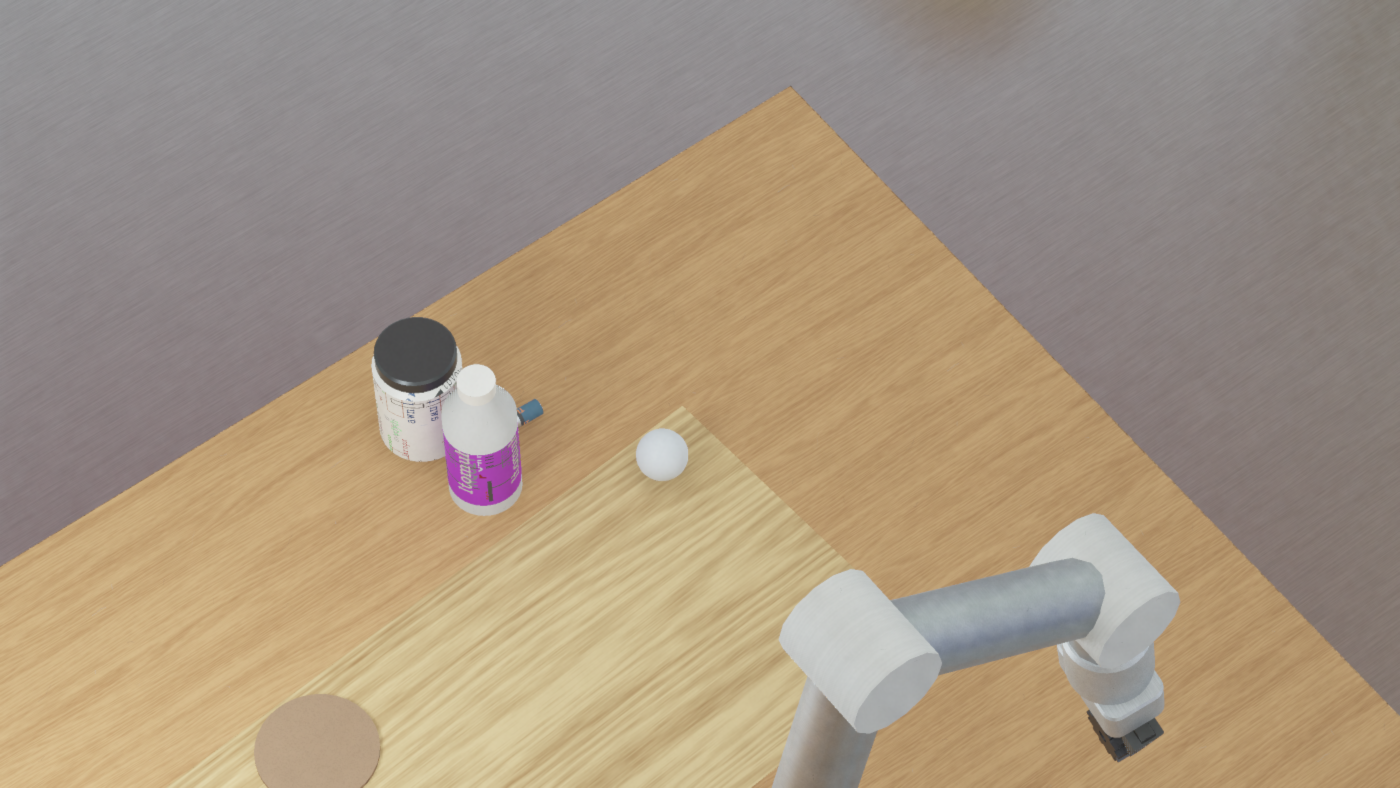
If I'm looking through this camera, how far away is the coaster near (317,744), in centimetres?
329 cm

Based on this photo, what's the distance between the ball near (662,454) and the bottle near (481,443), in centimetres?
16 cm

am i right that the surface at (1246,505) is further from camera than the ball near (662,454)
yes

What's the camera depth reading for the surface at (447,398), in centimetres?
334 cm

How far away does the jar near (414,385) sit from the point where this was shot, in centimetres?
334 cm

